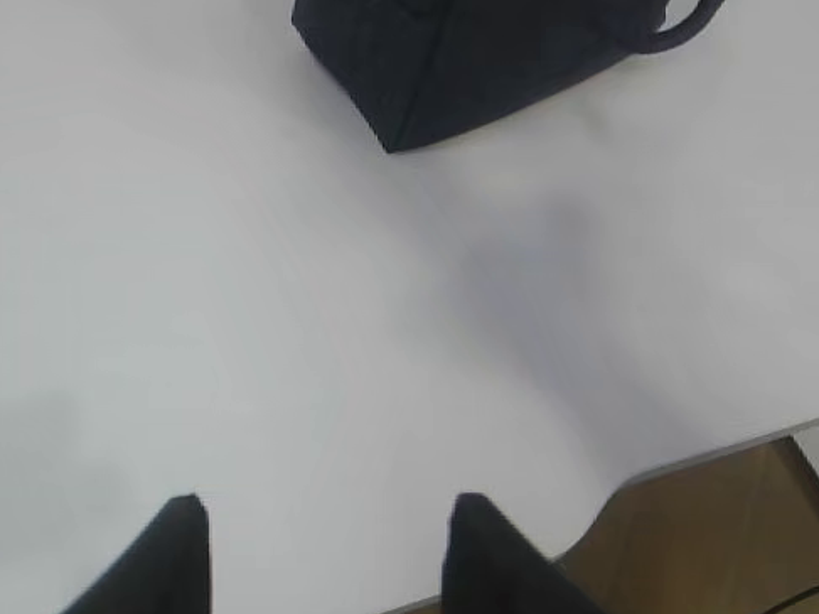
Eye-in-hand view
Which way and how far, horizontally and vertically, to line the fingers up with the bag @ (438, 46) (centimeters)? right by 6.5 centimeters / up by 6.0 centimeters
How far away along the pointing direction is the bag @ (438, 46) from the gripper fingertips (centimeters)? around 38.4 centimeters
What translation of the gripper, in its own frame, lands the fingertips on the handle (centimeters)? right by 15.8 centimeters / up by 6.3 centimeters / forward by 34.3 centimeters
